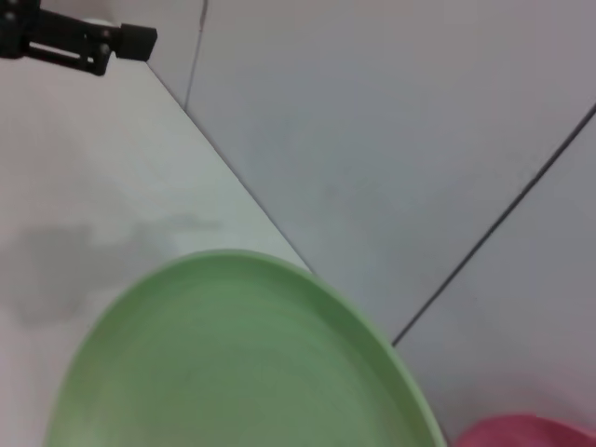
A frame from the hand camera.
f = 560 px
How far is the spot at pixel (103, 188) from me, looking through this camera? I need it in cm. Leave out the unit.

59.1

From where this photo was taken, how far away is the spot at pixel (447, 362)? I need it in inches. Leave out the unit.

19.9

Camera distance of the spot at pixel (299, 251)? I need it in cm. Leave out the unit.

62.0

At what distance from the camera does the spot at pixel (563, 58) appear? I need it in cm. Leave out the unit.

35.3

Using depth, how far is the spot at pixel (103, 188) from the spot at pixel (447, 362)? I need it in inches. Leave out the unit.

15.1

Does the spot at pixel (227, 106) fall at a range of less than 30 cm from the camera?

No

